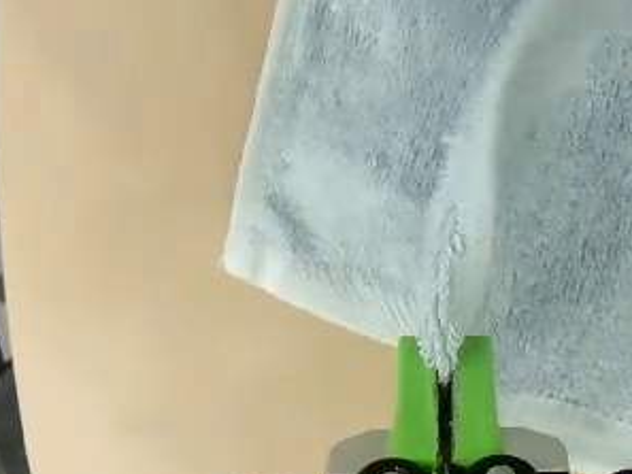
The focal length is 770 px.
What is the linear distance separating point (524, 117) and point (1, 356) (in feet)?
5.474

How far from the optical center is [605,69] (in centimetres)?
16.5

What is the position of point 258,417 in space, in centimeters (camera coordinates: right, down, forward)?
(-2.1, 6.2, 26.3)

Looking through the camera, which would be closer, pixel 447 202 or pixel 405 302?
pixel 447 202

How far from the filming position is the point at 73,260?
26.3cm

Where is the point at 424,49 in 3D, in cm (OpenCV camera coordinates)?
(2.6, -4.5, 18.2)

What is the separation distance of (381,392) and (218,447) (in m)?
0.077

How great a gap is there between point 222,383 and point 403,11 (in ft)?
0.468

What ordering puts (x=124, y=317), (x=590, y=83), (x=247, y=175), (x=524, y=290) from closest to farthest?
1. (x=590, y=83)
2. (x=524, y=290)
3. (x=247, y=175)
4. (x=124, y=317)

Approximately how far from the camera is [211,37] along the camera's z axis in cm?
20.3

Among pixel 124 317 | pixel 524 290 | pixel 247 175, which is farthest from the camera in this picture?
pixel 124 317

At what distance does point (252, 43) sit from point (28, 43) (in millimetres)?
81

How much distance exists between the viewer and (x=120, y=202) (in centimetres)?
24.2

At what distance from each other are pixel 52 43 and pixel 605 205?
16.8 centimetres

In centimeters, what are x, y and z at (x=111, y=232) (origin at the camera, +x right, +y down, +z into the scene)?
(-6.8, -0.1, 24.9)

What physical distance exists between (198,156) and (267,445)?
0.356ft

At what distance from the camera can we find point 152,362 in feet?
0.887

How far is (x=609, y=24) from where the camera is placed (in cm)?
16.0

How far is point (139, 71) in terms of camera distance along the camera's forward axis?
21.7 centimetres

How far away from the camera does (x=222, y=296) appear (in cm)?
24.3

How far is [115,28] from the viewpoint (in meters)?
0.214

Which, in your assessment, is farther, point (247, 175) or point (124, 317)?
point (124, 317)

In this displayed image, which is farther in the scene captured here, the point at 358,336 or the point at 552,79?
the point at 358,336
